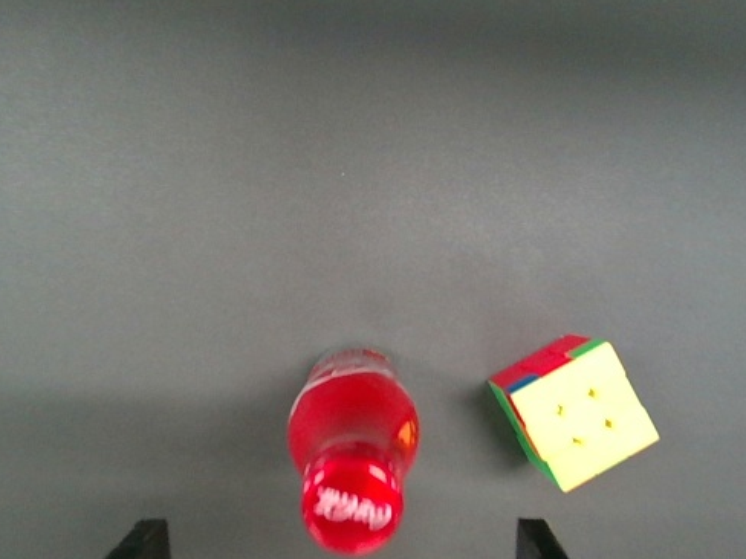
Dragging a cursor across the photo from the right edge to the left edge, which would it pass first, the cube at pixel <572, 414> or the bottle at pixel <353, 458>? the cube
If someone accidentally deleted half the image and the cube at pixel <572, 414> vanished, which half went, right or left? right
If an editor dragged the two together until they overlapped, respecting occlusion by depth, which of the cube at pixel <572, 414> or the bottle at pixel <353, 458> would stay fully visible? the bottle
